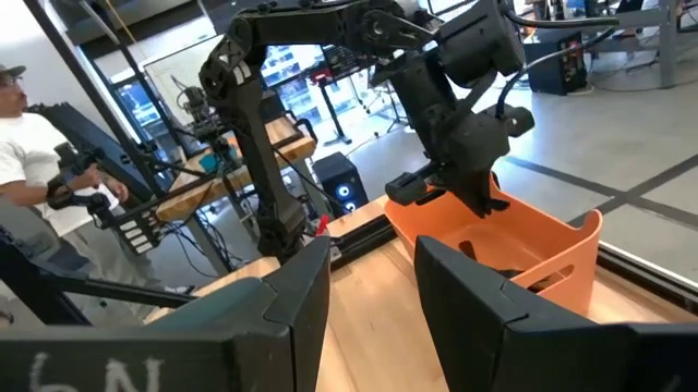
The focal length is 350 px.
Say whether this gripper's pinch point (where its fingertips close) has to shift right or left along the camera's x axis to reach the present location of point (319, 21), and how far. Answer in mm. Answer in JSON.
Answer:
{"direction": "left", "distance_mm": 41}

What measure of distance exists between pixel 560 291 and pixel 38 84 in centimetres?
407.6

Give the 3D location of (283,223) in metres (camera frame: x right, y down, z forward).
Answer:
(-0.105, 0.051, 0.587)

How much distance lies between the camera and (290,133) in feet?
6.112

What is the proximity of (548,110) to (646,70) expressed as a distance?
34.48 inches

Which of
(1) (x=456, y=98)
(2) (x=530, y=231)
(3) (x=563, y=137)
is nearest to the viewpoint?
(1) (x=456, y=98)

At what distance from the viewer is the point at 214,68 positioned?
0.472 metres

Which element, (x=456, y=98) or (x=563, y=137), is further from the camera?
(x=563, y=137)

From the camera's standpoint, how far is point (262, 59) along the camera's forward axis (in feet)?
1.635

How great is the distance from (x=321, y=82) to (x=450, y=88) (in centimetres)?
392.3

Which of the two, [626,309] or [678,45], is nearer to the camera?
[626,309]

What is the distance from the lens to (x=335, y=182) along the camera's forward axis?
2140 millimetres

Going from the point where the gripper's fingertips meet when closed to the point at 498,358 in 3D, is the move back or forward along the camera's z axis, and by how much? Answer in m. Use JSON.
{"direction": "back", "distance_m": 0.046}

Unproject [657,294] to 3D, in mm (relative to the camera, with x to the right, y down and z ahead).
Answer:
(347, 114, 392)

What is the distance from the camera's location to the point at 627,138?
7.231ft

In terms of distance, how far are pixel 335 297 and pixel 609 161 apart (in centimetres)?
218.2

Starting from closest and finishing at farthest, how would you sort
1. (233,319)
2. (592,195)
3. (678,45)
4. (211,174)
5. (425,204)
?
(233,319), (425,204), (211,174), (592,195), (678,45)

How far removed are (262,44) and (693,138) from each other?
2.556 metres

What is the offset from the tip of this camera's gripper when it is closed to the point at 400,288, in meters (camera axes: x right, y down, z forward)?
(0.076, 0.133, 0.454)

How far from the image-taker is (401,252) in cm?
64.6

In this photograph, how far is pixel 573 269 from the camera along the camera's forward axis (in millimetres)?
363

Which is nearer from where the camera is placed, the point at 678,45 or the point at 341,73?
the point at 678,45

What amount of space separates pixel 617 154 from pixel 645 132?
0.295 meters

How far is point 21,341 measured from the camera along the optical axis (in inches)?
1.33

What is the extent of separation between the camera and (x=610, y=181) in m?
1.910

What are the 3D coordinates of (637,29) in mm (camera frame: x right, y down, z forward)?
(2430, -1363, 2925)

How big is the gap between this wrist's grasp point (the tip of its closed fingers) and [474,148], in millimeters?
277
